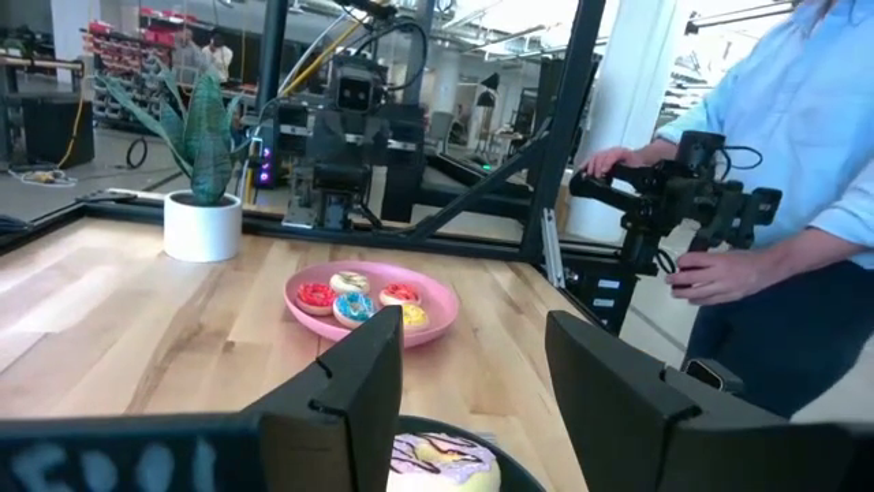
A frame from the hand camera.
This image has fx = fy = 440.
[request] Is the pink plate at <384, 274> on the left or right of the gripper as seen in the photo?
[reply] Left
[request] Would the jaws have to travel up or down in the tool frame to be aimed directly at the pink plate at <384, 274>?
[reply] Down
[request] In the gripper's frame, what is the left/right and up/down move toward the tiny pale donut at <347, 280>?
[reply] Left: 111 mm and down: 136 mm
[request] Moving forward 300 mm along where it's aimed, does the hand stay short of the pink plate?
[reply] Yes
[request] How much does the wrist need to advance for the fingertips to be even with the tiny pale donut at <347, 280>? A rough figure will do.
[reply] 334 mm
